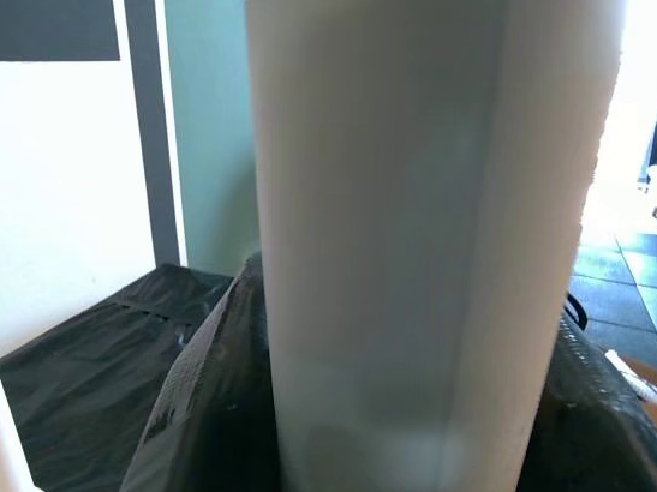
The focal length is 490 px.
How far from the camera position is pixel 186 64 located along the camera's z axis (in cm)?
93.5

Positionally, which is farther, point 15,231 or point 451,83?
point 15,231

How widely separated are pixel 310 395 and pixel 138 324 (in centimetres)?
77.8

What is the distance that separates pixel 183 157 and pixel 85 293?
1.090 ft

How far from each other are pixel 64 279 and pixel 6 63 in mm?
314

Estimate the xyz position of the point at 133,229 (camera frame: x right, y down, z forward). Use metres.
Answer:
(-0.350, -0.029, 0.875)

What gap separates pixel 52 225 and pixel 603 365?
0.780 meters

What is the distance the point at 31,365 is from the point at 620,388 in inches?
30.08

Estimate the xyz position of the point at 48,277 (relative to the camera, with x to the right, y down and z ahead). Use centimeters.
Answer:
(-41.1, 4.7, 71.4)

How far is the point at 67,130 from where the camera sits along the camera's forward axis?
705mm

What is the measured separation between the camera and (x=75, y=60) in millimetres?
697

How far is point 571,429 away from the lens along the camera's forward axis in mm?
59

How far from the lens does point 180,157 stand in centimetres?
96.8

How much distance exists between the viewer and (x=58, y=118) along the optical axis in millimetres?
687

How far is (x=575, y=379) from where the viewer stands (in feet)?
0.198

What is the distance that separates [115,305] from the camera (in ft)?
2.718

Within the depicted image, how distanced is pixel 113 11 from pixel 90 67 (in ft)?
0.338

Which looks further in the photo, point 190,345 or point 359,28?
point 190,345

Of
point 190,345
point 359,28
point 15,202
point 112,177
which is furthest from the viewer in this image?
point 112,177

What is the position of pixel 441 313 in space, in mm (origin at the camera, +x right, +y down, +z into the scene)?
(13, 8, 54)

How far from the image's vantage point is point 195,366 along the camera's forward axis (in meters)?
0.063

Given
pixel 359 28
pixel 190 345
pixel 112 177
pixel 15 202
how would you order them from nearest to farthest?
1. pixel 359 28
2. pixel 190 345
3. pixel 15 202
4. pixel 112 177
